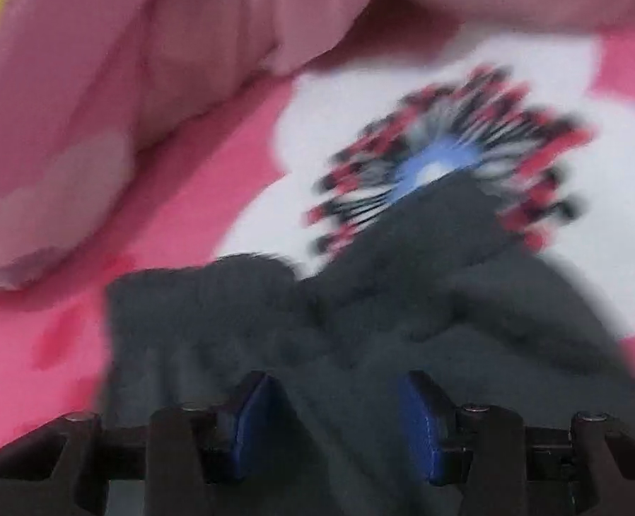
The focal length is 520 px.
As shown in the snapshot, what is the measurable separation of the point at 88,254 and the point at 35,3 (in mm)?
173

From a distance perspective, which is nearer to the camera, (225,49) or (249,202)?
(249,202)

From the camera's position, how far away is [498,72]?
0.710ft

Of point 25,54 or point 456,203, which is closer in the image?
point 456,203

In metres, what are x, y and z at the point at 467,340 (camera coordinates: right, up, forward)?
(0.039, -0.022, 0.133)

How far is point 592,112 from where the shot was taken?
18.0 cm

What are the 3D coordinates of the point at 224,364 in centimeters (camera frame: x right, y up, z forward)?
(-2.9, -3.3, 15.9)

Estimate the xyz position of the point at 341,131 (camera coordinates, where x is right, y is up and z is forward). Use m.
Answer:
(0.011, 0.062, 0.254)

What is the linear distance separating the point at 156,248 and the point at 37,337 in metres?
0.121

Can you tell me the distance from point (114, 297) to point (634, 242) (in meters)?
0.182

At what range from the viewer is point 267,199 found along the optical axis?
0.258 m

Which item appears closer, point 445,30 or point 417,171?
point 417,171

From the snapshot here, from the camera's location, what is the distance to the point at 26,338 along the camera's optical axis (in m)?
0.331

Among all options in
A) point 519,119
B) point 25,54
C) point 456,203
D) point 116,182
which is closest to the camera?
point 456,203

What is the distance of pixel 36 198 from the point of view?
0.301 m

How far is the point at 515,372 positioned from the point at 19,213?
0.996ft

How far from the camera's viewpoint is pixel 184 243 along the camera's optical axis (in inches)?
10.93

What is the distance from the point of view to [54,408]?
0.272 meters

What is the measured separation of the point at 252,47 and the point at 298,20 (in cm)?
4.8

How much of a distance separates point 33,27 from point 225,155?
134mm

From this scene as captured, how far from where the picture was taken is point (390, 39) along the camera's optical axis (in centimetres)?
26.9

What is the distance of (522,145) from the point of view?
190 millimetres

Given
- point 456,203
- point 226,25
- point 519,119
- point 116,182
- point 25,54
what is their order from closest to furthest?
1. point 456,203
2. point 519,119
3. point 25,54
4. point 226,25
5. point 116,182
